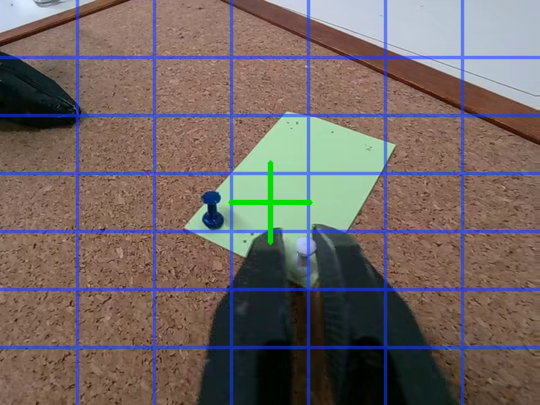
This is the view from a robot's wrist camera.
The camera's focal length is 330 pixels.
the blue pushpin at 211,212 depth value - 0.112 metres
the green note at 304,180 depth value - 0.126 metres
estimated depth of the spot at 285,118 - 0.150 metres
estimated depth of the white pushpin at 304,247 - 0.094 metres
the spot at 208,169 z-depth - 0.134 metres
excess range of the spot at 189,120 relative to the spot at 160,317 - 0.059 metres
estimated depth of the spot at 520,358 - 0.083 metres
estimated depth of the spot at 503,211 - 0.110 metres
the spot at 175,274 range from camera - 0.106 metres
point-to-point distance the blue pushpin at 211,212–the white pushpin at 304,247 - 0.035 metres
